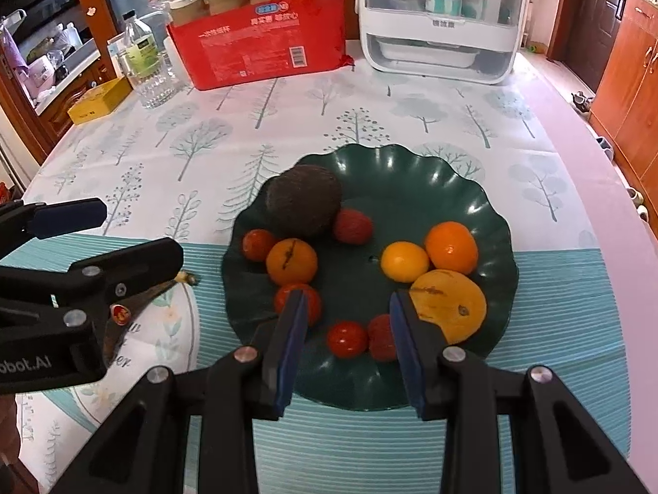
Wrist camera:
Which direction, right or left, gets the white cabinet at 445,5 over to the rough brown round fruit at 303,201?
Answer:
Left
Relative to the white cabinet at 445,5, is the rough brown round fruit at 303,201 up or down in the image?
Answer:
Down
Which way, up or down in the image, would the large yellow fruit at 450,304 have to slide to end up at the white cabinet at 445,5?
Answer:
Up
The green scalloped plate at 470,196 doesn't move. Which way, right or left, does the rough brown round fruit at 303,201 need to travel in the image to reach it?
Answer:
Right
